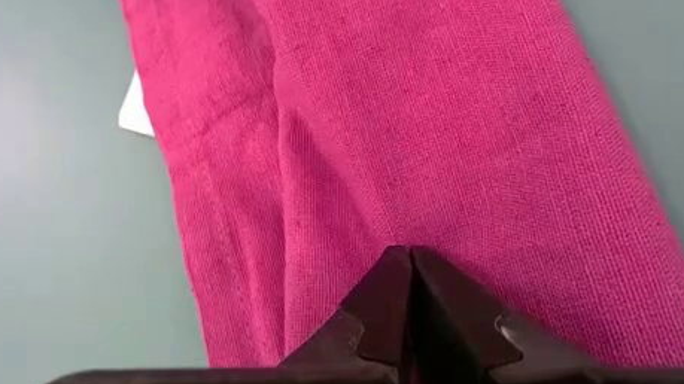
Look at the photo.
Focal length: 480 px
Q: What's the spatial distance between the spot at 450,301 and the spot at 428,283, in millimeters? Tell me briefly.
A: Roughly 9mm.
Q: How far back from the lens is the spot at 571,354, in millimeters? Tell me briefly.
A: It's 60mm away.
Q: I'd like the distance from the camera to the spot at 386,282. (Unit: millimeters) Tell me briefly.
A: Approximately 86mm.
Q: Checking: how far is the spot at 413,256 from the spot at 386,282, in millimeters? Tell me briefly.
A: I'd say 17mm.
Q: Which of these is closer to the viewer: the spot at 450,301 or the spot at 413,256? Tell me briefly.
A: Looks like the spot at 450,301.
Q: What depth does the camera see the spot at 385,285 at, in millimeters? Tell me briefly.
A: About 84mm from the camera.
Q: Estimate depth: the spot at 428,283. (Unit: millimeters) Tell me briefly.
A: It's roughly 86mm from the lens.
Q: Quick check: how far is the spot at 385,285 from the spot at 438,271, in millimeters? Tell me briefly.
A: I'd say 12mm.
